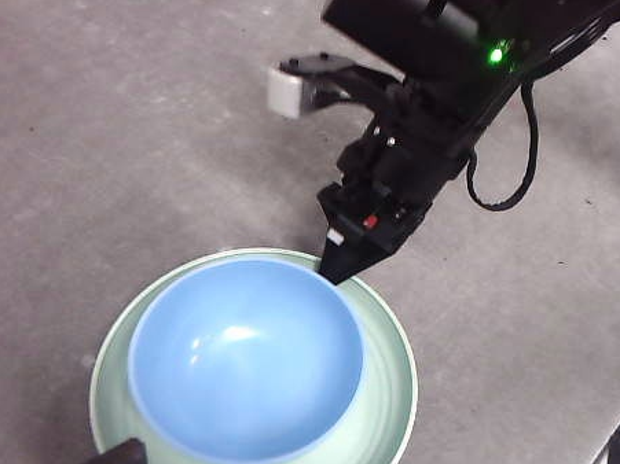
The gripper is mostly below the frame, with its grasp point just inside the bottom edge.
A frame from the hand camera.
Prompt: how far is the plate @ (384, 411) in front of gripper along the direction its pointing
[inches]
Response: 10 inches

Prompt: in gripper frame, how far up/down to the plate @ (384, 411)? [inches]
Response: 5 inches down

